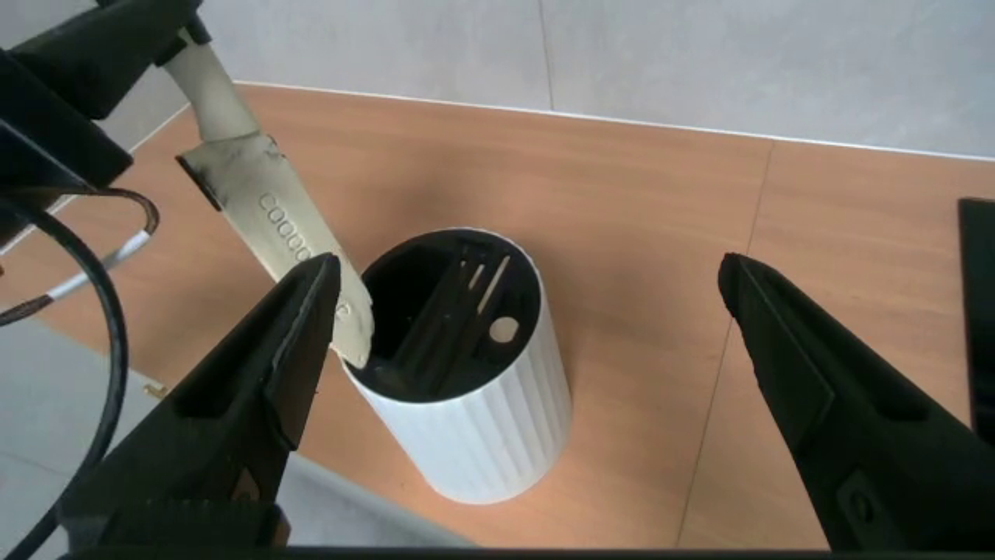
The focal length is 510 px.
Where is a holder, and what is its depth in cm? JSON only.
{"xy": [473, 413], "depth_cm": 34.1}
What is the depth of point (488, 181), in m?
0.776
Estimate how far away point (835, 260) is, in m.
0.568
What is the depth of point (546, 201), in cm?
72.3
